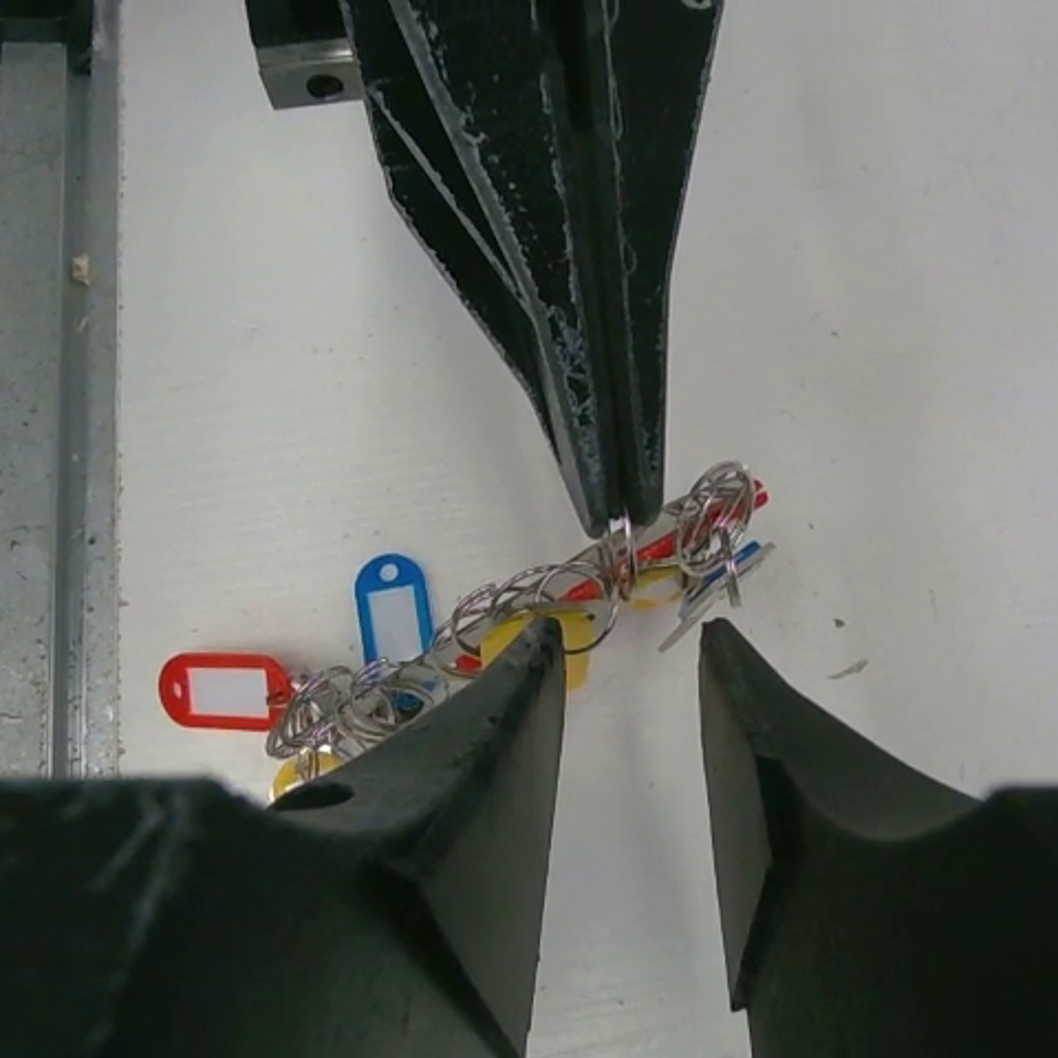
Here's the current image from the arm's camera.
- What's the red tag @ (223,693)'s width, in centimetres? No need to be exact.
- 2 cm
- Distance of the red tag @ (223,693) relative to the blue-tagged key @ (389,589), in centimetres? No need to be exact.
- 6 cm
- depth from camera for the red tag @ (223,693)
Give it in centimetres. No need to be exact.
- 26 cm
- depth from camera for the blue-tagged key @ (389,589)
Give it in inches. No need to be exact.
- 11 in
